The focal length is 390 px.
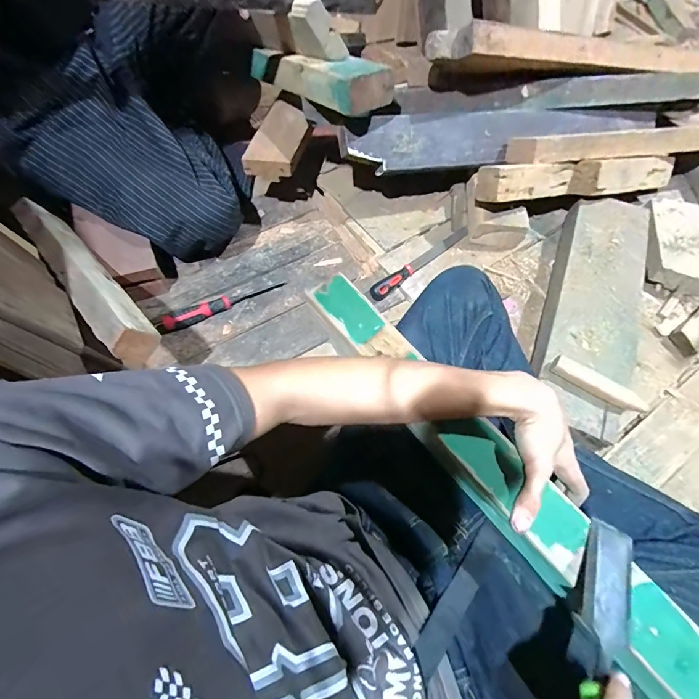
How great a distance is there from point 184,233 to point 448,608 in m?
0.733

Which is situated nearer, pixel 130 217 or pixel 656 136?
pixel 130 217

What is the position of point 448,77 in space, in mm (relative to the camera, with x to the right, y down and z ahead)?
(213, -585, 846)

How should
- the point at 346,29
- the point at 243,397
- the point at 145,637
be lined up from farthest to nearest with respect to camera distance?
the point at 346,29
the point at 243,397
the point at 145,637

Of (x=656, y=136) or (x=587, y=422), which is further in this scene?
(x=656, y=136)

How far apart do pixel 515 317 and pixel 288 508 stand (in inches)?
23.77

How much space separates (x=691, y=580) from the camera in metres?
0.422

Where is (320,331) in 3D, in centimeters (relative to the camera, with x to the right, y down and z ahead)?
(-5.6, -3.4, 76.5)

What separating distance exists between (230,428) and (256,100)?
1.040m

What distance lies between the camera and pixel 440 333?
0.545 meters

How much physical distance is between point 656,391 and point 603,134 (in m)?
0.586

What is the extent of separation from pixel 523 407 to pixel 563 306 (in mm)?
426

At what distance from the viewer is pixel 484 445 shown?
0.400m

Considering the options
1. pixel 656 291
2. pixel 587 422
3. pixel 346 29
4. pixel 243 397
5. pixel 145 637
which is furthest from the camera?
pixel 346 29

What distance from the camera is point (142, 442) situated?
271 millimetres

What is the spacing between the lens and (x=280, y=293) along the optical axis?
81.3cm

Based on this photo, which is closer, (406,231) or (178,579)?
(178,579)

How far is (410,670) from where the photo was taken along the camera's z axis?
322 millimetres

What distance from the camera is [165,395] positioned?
0.298 m

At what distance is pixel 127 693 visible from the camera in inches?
7.29

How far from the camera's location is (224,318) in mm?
776

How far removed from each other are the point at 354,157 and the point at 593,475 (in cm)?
69.9

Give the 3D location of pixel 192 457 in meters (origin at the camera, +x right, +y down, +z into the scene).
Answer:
(-0.119, 0.082, 0.298)
